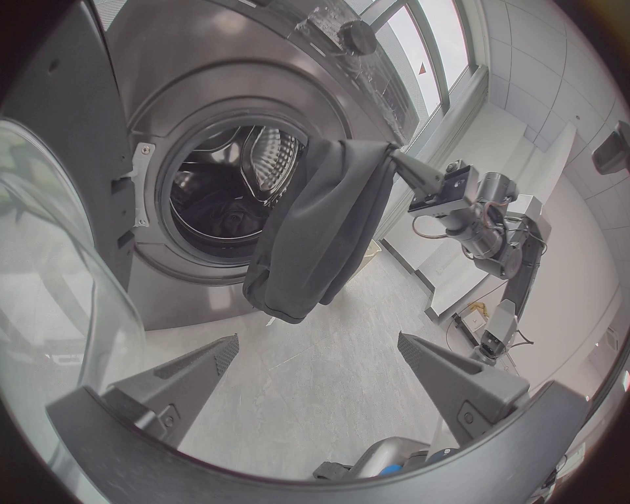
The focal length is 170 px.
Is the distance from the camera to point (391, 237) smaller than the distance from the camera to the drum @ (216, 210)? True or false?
False

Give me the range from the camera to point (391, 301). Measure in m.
1.286m

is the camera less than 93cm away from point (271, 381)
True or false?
True

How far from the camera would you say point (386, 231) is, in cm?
231.3cm

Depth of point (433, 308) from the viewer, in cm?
152.6cm

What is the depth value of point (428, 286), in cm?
227.7cm

